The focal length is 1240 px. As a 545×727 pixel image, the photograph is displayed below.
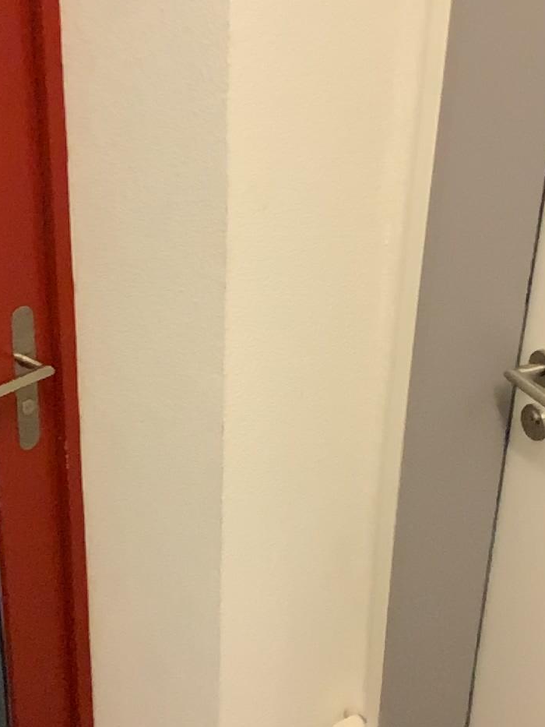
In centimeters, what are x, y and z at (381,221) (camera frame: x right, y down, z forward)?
(15, -19, 171)

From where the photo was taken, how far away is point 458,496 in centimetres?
185

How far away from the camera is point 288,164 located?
60.0 inches

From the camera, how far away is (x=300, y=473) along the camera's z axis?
1.78m

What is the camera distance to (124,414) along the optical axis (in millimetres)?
1746

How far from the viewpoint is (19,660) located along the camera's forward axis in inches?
78.5

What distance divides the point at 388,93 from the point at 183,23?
1.12 ft

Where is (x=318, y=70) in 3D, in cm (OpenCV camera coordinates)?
(5, -35, 150)

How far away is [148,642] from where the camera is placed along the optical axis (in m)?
1.91

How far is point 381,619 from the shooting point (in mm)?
1943

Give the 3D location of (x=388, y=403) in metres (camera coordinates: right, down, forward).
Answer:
(0.17, 0.06, 1.83)

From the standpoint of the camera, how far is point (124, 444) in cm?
177

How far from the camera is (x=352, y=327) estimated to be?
5.72ft
